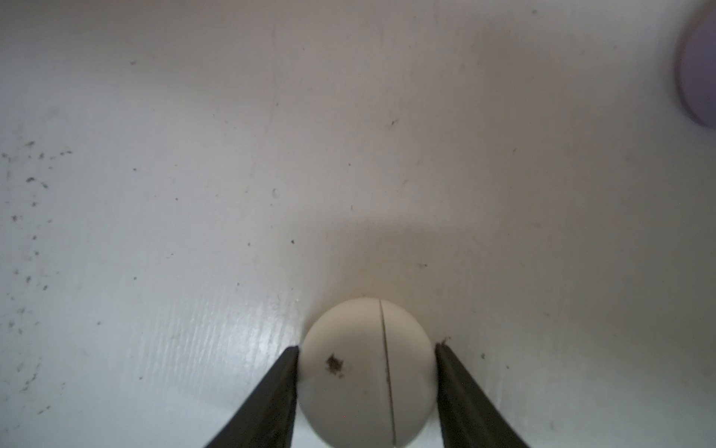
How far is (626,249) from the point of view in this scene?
0.100 meters

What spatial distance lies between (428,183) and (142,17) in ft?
0.424

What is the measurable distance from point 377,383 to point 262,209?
72 millimetres

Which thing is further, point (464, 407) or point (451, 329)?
point (451, 329)

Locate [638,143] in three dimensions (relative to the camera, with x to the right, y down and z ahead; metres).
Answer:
(0.107, -0.027, 0.099)

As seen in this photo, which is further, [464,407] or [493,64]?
[493,64]

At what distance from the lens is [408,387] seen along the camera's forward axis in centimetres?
8.1

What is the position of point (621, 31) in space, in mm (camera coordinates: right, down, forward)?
(100, -69, 99)

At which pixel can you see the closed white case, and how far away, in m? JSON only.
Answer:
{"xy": [360, 383], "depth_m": 0.081}

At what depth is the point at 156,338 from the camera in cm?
10.1

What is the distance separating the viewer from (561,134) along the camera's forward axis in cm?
9.9

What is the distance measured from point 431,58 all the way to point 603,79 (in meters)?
0.068

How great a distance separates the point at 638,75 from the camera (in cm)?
9.9

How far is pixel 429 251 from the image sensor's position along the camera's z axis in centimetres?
10.1

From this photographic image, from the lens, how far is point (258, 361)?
0.335 ft

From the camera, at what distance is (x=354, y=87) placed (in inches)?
3.91
